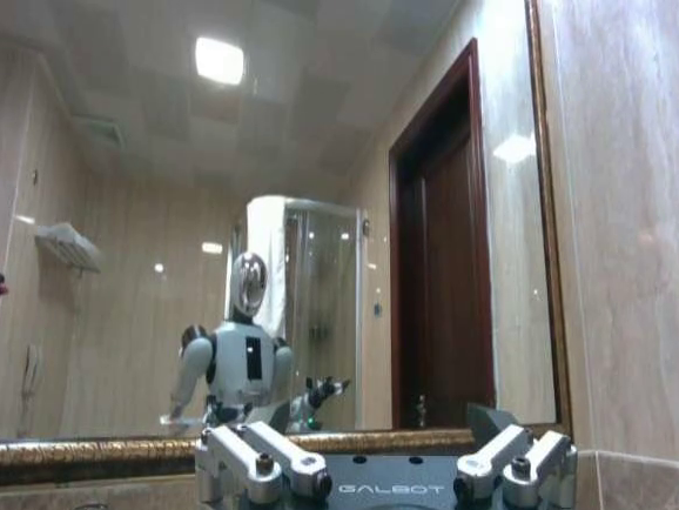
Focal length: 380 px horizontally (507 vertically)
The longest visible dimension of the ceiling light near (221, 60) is 0.4 ft.
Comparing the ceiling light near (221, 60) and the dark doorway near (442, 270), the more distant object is the dark doorway.
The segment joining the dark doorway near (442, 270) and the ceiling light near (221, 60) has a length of 3.6 ft.
